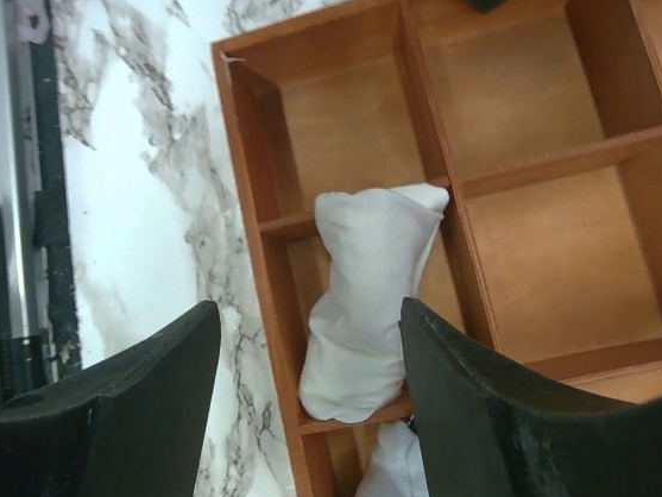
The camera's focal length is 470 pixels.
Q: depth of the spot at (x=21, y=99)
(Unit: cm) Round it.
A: about 29 cm
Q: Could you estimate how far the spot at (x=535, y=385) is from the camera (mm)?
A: about 78 mm
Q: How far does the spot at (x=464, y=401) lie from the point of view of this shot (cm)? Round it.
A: about 8 cm
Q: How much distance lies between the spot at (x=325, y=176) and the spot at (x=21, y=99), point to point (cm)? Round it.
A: about 21 cm
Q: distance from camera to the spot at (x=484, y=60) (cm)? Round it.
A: about 23 cm
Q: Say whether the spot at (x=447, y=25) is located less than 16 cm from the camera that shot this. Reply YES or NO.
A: NO
